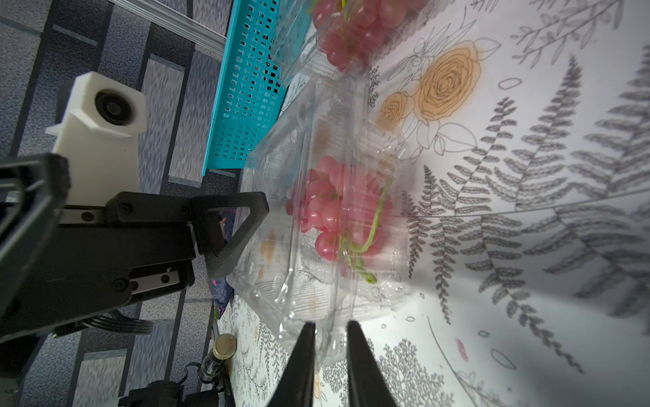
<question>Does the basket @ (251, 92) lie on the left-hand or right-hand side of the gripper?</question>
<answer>left</answer>
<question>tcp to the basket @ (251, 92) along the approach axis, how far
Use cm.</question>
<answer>Around 36.0 cm to go.</answer>
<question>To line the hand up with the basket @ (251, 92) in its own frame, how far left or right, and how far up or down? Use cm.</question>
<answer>The gripper should go 13.2 cm left and 7.5 cm up.</answer>
